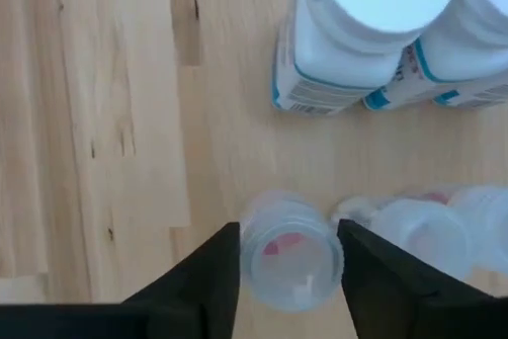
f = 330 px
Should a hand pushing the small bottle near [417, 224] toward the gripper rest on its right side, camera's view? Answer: yes
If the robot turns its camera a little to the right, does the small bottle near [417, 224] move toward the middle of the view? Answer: yes
